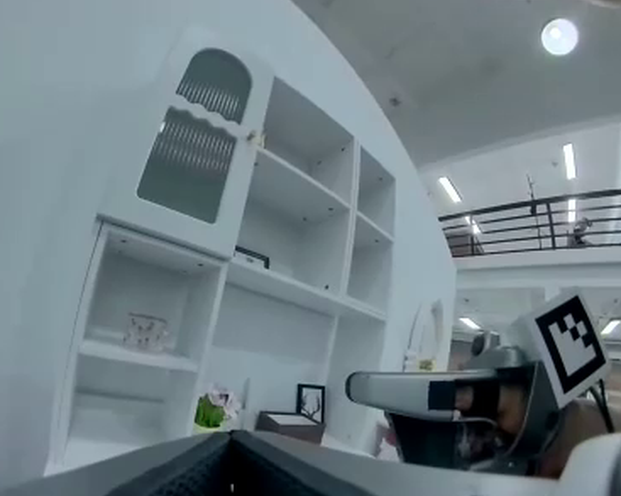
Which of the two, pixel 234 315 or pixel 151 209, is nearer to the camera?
pixel 151 209

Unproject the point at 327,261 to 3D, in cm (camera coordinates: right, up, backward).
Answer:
(5.8, -4.5, -90.0)

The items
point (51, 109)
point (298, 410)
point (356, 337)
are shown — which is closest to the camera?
point (51, 109)

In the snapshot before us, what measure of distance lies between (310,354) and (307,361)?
0.032 m

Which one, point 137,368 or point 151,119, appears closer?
point 151,119

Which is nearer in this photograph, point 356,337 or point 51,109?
point 51,109

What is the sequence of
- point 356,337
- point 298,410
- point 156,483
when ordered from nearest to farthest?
point 156,483
point 298,410
point 356,337

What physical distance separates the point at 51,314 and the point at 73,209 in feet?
0.877

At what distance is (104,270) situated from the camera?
52.7 cm

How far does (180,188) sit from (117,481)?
1.785ft

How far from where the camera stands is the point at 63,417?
25.3cm

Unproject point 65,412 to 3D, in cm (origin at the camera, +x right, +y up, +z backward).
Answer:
(-43.7, -29.7, -25.9)

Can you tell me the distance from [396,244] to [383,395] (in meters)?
1.007

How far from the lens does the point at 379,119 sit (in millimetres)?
1823

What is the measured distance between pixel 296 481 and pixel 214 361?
2.531 ft

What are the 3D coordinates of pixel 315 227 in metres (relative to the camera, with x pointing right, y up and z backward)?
(0.020, 0.076, -0.993)

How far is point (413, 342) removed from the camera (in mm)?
1677

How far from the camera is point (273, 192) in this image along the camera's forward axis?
2.827 feet

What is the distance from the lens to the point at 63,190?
438mm

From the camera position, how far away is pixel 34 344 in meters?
0.319

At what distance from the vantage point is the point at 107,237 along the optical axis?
0.400 m

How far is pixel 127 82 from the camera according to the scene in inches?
24.03

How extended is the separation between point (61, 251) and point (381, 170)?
3.910ft
